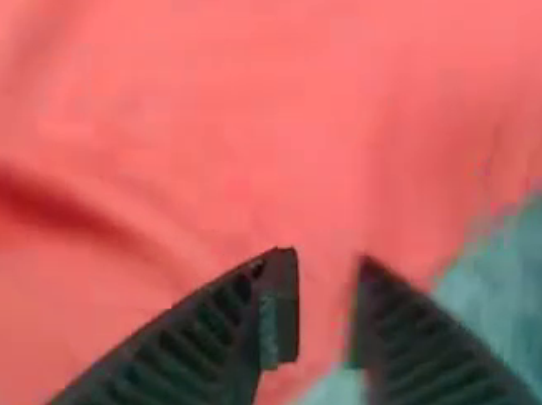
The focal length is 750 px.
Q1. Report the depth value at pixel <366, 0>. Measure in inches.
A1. 6.9

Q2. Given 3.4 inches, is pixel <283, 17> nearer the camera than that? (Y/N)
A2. N.

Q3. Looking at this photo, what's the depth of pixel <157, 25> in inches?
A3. 7.1

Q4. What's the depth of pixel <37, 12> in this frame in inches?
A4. 7.1

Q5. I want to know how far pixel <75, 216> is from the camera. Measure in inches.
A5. 7.8

